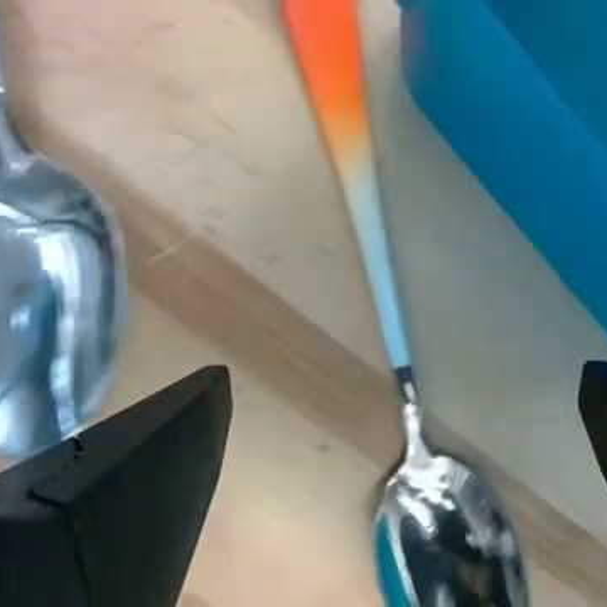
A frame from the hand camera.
[request] How far is the steel spoon seen at x=21, y=275 laterally from where the fingertips are?
1. 8 centimeters to the left
2. 8 centimeters to the right
[reply] 1. 8 centimeters to the left
[request] Teleop question: on the wrist feed, do I drive up or down to aim at the steel spoon seen at x=21, y=275?
1. down
2. up
[reply] 2. up
